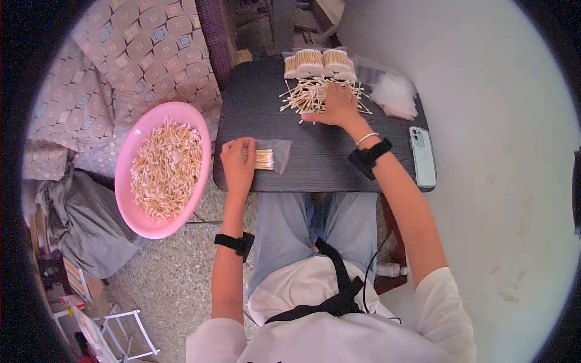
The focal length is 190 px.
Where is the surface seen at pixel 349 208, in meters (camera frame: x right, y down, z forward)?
(0.123, 0.043, 0.492)

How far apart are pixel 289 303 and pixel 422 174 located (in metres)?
0.448

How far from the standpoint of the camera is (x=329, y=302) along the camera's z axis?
34.4 cm

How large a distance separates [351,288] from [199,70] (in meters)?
0.665

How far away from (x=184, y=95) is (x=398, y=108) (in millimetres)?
613

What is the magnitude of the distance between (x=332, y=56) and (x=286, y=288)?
0.584m

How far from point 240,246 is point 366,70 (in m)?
0.567

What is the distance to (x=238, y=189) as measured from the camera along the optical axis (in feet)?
1.118

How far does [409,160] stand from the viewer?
0.419 metres

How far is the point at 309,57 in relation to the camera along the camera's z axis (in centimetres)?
37.4

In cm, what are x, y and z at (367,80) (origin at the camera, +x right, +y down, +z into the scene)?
(18.0, -31.7, 43.7)

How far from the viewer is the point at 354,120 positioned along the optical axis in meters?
0.305

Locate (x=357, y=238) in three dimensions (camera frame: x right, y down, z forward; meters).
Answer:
(0.141, 0.124, 0.470)

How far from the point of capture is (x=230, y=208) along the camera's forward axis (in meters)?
0.336

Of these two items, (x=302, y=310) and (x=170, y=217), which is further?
(x=170, y=217)

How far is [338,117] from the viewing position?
0.324 meters

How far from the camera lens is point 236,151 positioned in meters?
0.348

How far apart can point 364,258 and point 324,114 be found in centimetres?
37.2

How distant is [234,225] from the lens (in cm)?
33.1
